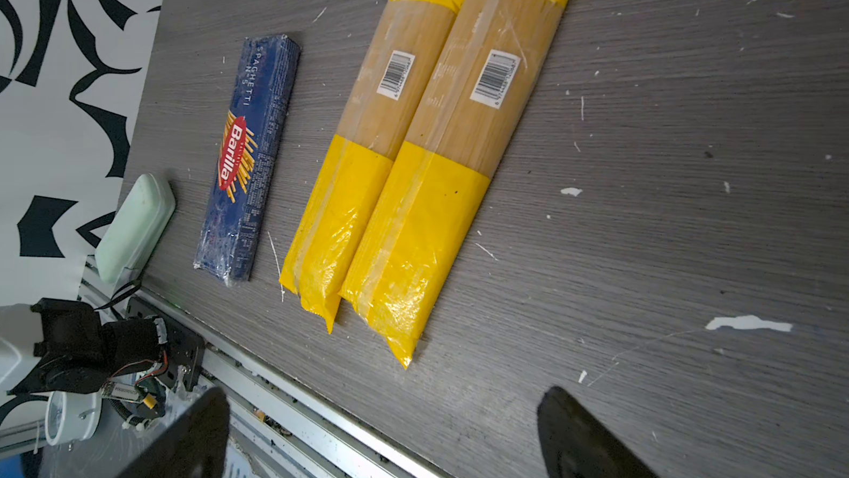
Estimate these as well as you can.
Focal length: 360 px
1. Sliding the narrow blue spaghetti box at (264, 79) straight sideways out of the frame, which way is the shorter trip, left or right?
left
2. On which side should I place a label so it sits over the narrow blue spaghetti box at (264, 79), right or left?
left
